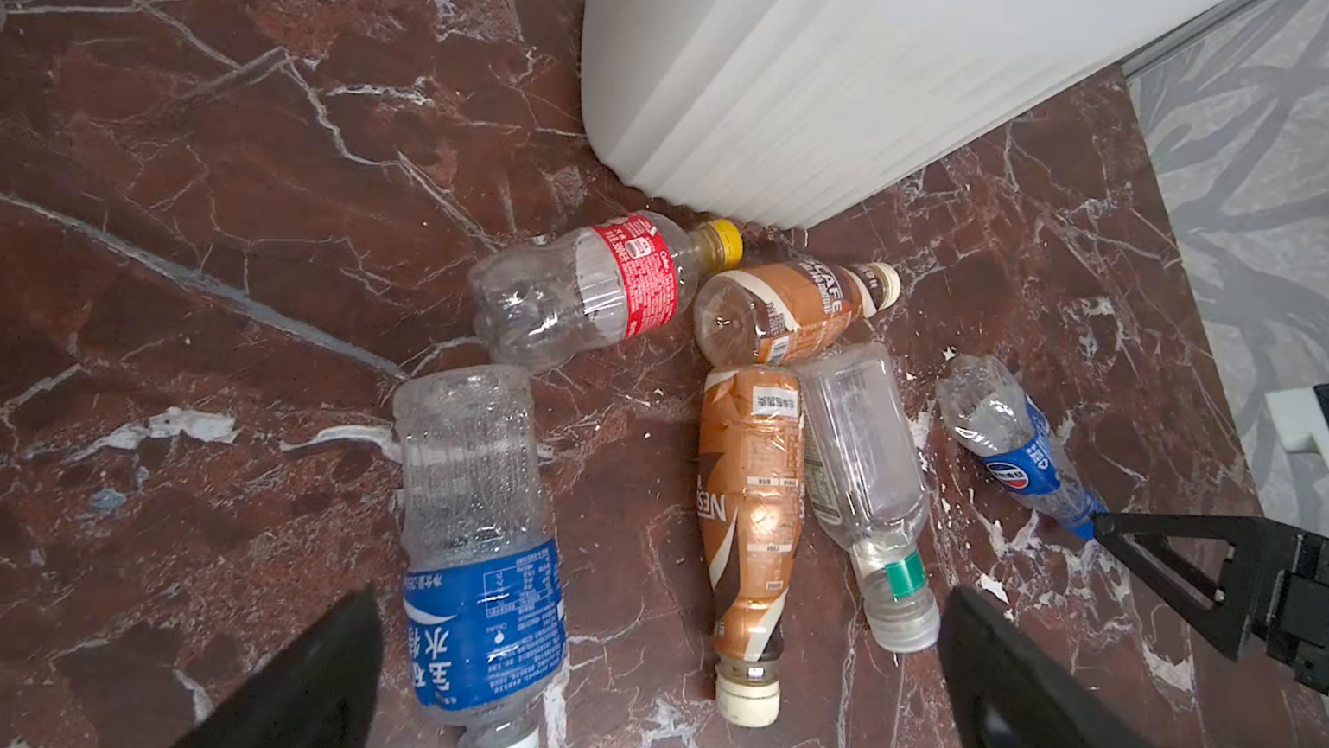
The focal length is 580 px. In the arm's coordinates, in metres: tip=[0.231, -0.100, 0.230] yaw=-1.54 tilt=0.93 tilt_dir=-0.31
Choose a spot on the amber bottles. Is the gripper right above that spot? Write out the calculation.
Amber bottles: at (750, 513)
Going straight down, the gripper lands at: (488, 583)
Gap right in the picture ≈ 0.128 m
Gap up in the picture ≈ 0.026 m
Picture right, in the arm's axes = (cos(yaw), sin(yaw)) = (cos(-1.54), sin(-1.54)) = (0.031, -1.000)
Picture up, in the arm's axes = (-sin(yaw), cos(yaw)) = (1.000, 0.031)
Move = gap right × picture right + gap up × picture up = 0.128 × (0.031, -1.000) + 0.026 × (1.000, 0.031) = (0.030, -0.127) m
Goal = tip + move = (0.231, -0.100) + (0.030, -0.127) = (0.261, -0.227) m
Distance to move = √(0.030² + (-0.127)²) = 0.130 m
Lined up (within 0.02 m)? 0.130 ≥ 0.02, so no
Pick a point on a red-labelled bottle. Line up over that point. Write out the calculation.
Red-labelled bottle: at (596, 290)
Going straight down, the gripper lands at: (488, 583)
Gap right in the picture ≈ 0.041 m
Gap up in the picture ≈ 0.123 m
Picture right, in the arm's axes = (cos(yaw), sin(yaw)) = (cos(-1.54), sin(-1.54)) = (0.031, -1.000)
Picture up, in the arm's axes = (-sin(yaw), cos(yaw)) = (1.000, 0.031)
Move = gap right × picture right + gap up × picture up = 0.041 × (0.031, -1.000) + 0.123 × (1.000, 0.031) = (0.124, -0.037) m
Goal = tip + move = (0.231, -0.100) + (0.124, -0.037) = (0.355, -0.137) m
Distance to move = √(0.124² + (-0.037)²) = 0.129 m
Lined up before moving (within 0.02 m)? 0.129 ≥ 0.02, so no
